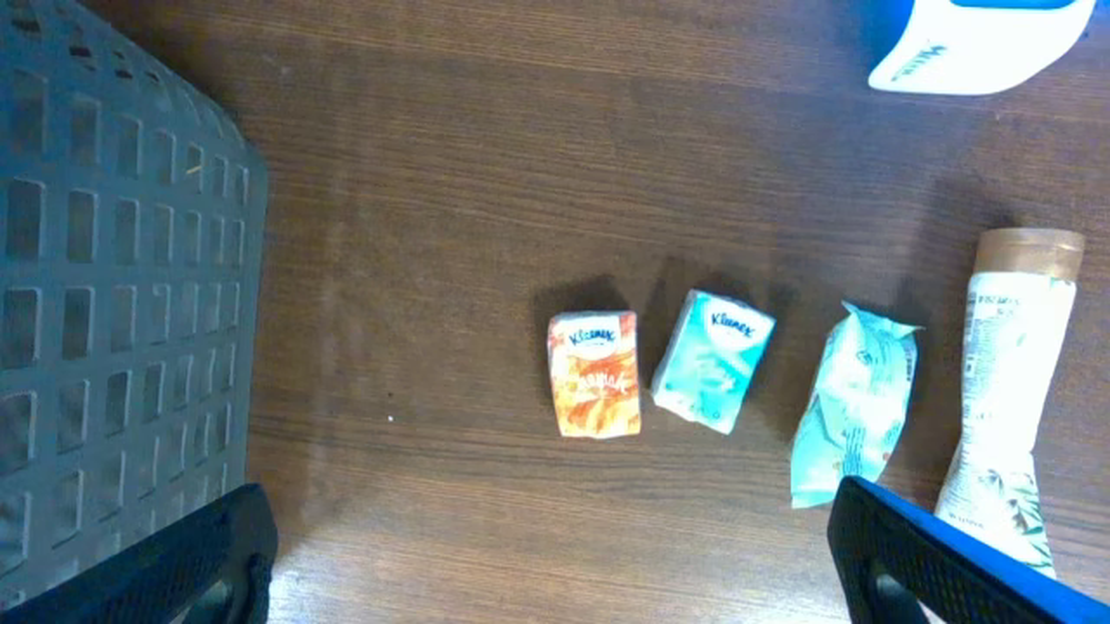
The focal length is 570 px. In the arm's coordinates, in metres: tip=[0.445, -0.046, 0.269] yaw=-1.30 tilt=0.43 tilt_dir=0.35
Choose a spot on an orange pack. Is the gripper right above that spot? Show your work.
Orange pack: at (592, 337)
Where the gripper would land: (571, 359)
Error right in the image ≈ 0.012 m
Error up in the image ≈ 0.013 m
Image right, in the arm's axes = (cos(yaw), sin(yaw)) = (cos(-1.30), sin(-1.30)) = (0.267, -0.964)
Image up, in the arm's axes = (-sin(yaw), cos(yaw)) = (0.964, 0.267)
Move = error right × image right + error up × image up = 0.012 × (0.267, -0.964) + 0.013 × (0.964, 0.267) = (0.016, -0.008) m
Goal = tip + move = (0.445, -0.046) + (0.016, -0.008) = (0.461, -0.054) m
Distance to move = √(0.016² + (-0.008)²) = 0.018 m
Lined up (within 0.02 m)? 0.018 < 0.02, so yes
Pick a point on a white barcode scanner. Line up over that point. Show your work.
White barcode scanner: at (977, 45)
Where the gripper would land: (571, 359)
Error right in the image ≈ 0.217 m
Error up in the image ≈ 0.175 m
Image right, in the arm's axes = (cos(yaw), sin(yaw)) = (cos(-1.30), sin(-1.30)) = (0.267, -0.964)
Image up, in the arm's axes = (-sin(yaw), cos(yaw)) = (0.964, 0.267)
Move = error right × image right + error up × image up = 0.217 × (0.267, -0.964) + 0.175 × (0.964, 0.267) = (0.227, -0.162) m
Goal = tip + move = (0.445, -0.046) + (0.227, -0.162) = (0.672, -0.208) m
Distance to move = √(0.227² + (-0.162)²) = 0.279 m
Lined up already (within 0.02 m)? 0.279 ≥ 0.02, so no
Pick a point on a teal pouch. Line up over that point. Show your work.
Teal pouch: at (854, 418)
Where the gripper would land: (571, 359)
Error right in the image ≈ 0.164 m
Error up in the image ≈ -0.031 m
Image right, in the arm's axes = (cos(yaw), sin(yaw)) = (cos(-1.30), sin(-1.30)) = (0.267, -0.964)
Image up, in the arm's axes = (-sin(yaw), cos(yaw)) = (0.964, 0.267)
Move = error right × image right + error up × image up = 0.164 × (0.267, -0.964) + (-0.031) × (0.964, 0.267) = (0.014, -0.166) m
Goal = tip + move = (0.445, -0.046) + (0.014, -0.166) = (0.459, -0.212) m
Distance to move = √(0.014² + (-0.166)²) = 0.167 m
Lined up already (within 0.02 m)? 0.167 ≥ 0.02, so no
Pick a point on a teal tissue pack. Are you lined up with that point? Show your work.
Teal tissue pack: at (722, 331)
Where the gripper would land: (571, 359)
Error right in the image ≈ 0.090 m
Error up in the image ≈ 0.018 m
Image right, in the arm's axes = (cos(yaw), sin(yaw)) = (cos(-1.30), sin(-1.30)) = (0.267, -0.964)
Image up, in the arm's axes = (-sin(yaw), cos(yaw)) = (0.964, 0.267)
Move = error right × image right + error up × image up = 0.090 × (0.267, -0.964) + 0.018 × (0.964, 0.267) = (0.041, -0.082) m
Goal = tip + move = (0.445, -0.046) + (0.041, -0.082) = (0.486, -0.128) m
Distance to move = √(0.041² + (-0.082)²) = 0.092 m
Lined up (within 0.02 m)? 0.092 ≥ 0.02, so no
